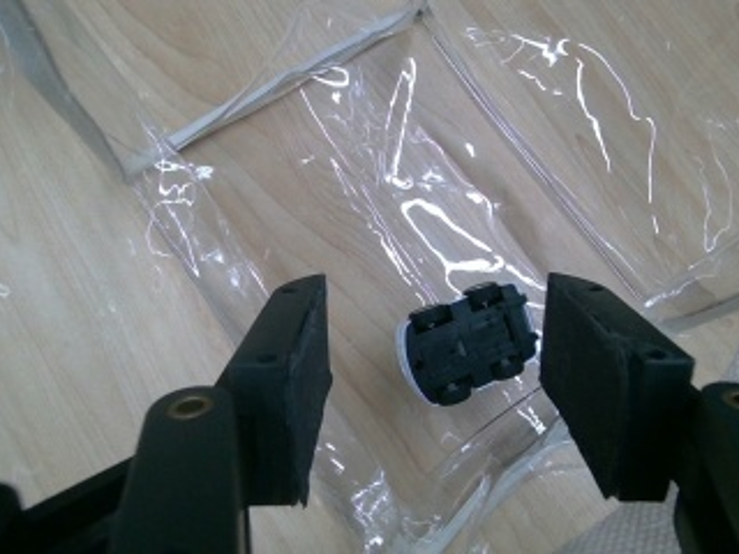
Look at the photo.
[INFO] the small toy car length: 5.7 centimeters
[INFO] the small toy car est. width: 3.8 centimeters
